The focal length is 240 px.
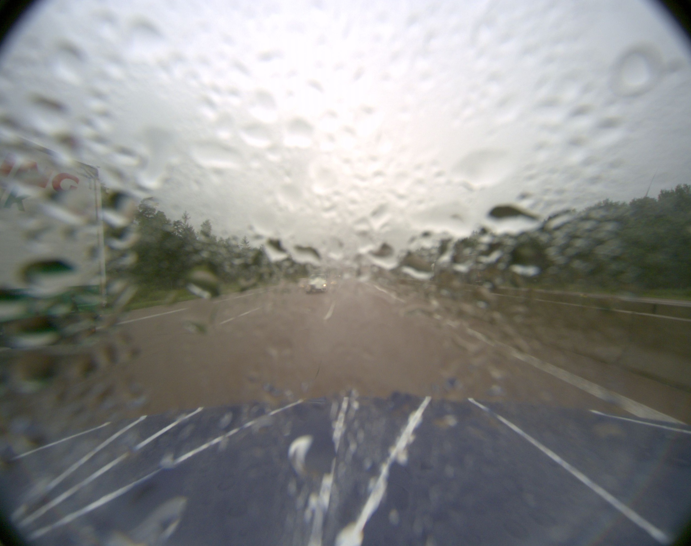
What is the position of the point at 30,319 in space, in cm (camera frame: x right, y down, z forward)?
(-533, 74, 408)

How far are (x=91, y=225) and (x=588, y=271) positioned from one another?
2462 inches

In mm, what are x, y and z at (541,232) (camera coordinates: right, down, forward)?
(46324, -10194, 57680)

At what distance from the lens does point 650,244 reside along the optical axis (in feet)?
120

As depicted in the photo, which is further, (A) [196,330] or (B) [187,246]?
(B) [187,246]

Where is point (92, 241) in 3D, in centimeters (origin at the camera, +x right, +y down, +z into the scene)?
(-540, -71, 515)

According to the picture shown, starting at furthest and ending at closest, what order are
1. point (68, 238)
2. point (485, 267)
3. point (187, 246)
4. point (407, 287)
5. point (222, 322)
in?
point (187, 246) → point (485, 267) → point (407, 287) → point (222, 322) → point (68, 238)

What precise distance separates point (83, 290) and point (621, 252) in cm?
5842

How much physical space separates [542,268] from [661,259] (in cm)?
2035

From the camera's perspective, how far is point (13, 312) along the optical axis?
3.88 m

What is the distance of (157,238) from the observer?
35.1m

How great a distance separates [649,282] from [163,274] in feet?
235

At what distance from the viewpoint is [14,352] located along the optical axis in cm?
385

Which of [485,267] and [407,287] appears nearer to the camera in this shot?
[407,287]

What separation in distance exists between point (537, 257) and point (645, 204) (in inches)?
743

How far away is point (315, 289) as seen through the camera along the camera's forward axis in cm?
1974

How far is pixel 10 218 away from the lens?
12.8 ft

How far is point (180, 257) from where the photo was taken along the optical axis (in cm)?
3744

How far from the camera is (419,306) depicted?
11.3 metres

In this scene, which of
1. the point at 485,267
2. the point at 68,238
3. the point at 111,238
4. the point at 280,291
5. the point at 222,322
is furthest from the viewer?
the point at 485,267

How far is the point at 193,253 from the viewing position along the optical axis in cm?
3898

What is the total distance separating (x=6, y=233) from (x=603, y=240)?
64.9 m

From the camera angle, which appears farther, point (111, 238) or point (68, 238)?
point (111, 238)
